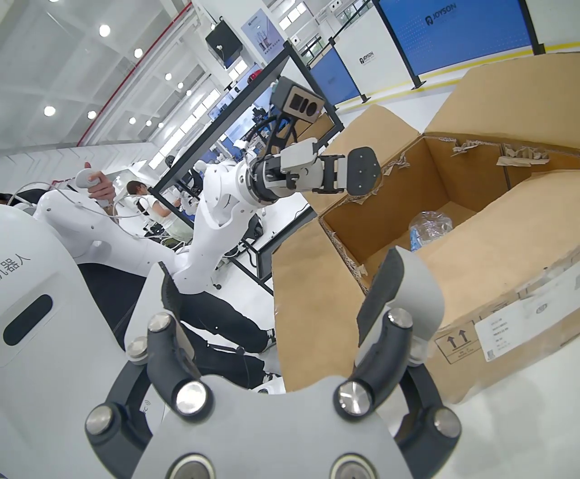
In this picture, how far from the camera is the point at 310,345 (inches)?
9.5 in

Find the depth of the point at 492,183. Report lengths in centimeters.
30.3 cm

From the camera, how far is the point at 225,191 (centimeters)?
35.0 cm

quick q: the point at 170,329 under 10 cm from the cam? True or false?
true

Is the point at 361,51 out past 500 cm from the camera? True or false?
false

